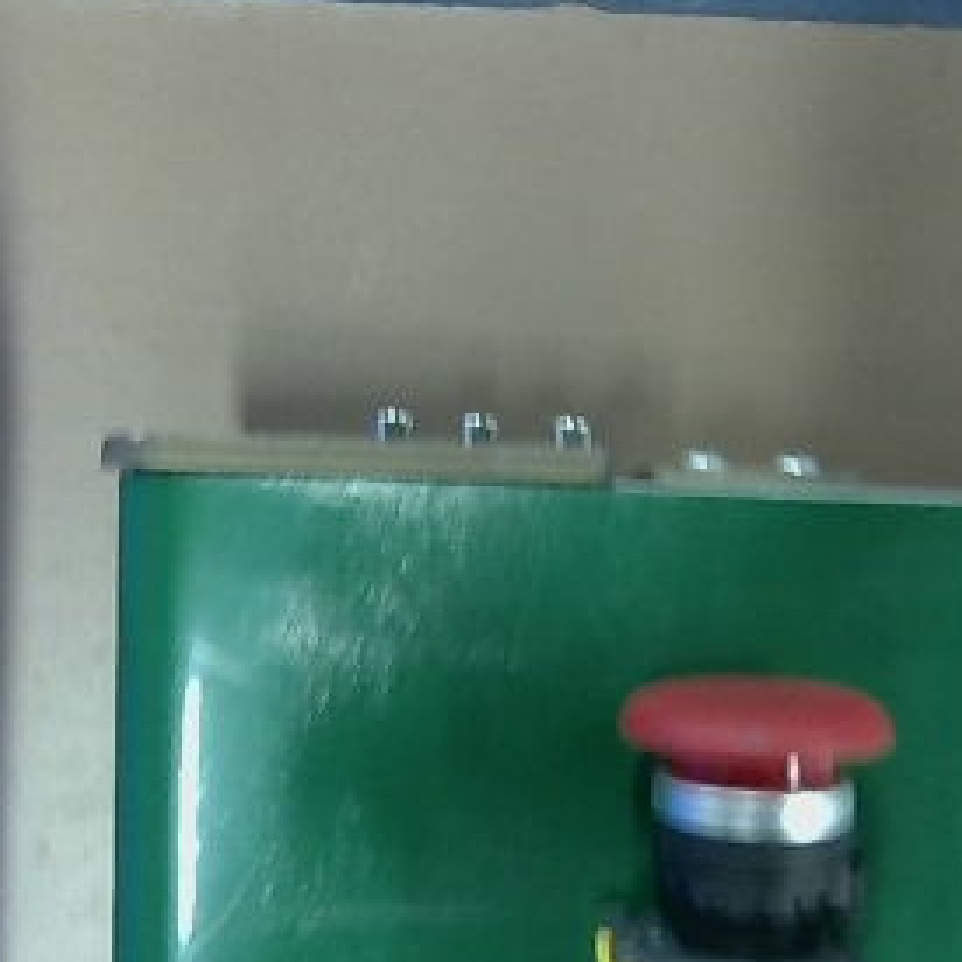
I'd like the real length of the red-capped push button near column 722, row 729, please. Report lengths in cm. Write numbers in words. Four centimetres.
